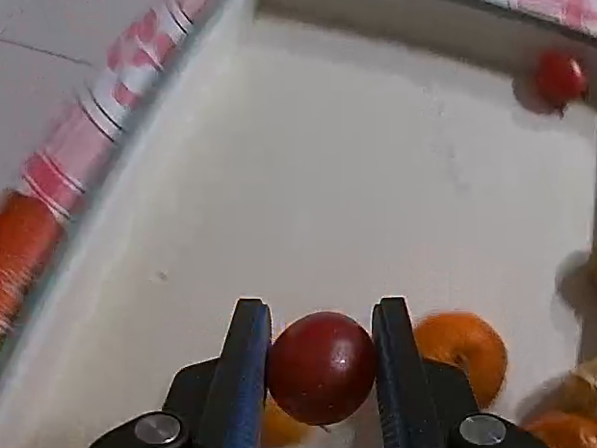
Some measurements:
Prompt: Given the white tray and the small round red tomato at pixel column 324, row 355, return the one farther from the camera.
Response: the white tray

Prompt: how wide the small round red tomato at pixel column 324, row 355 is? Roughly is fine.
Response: 21 mm

